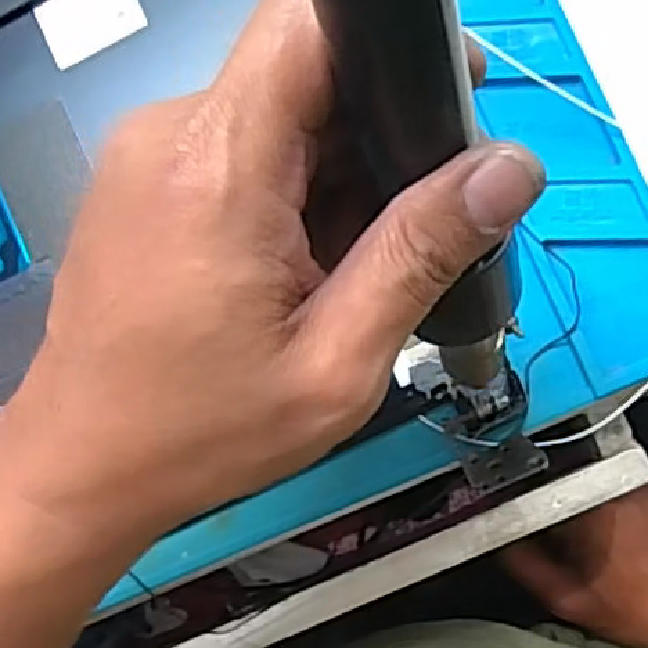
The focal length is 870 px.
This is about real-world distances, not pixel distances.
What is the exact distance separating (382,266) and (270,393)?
0.128ft

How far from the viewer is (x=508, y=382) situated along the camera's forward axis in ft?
1.079

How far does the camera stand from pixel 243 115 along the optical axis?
19.0 centimetres

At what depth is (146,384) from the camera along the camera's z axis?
19.7 centimetres

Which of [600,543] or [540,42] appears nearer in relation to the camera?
[540,42]

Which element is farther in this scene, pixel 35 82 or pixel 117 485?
pixel 35 82

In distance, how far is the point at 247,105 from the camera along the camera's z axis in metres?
0.190

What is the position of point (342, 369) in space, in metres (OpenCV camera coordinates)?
(0.004, 0.010, 0.196)

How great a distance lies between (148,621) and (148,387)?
0.287 metres

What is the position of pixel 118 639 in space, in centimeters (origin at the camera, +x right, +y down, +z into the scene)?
(-10.5, 16.0, 43.3)

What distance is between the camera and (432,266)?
0.664 ft

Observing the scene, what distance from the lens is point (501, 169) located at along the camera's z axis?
0.655 ft

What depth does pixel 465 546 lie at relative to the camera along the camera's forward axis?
351mm

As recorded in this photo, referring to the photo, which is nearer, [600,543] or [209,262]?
[209,262]

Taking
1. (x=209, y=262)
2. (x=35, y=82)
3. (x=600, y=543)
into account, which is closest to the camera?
(x=209, y=262)

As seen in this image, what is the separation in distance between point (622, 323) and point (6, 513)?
23.1 centimetres

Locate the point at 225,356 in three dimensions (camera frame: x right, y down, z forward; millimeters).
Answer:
(-21, 8, 192)

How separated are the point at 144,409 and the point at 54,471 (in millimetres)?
32

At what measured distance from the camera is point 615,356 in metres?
0.331

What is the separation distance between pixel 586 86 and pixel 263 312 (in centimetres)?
21.7

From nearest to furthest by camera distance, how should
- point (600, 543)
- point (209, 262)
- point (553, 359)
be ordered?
point (209, 262) → point (553, 359) → point (600, 543)

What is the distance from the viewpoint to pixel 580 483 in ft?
1.141

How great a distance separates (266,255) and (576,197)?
0.192m
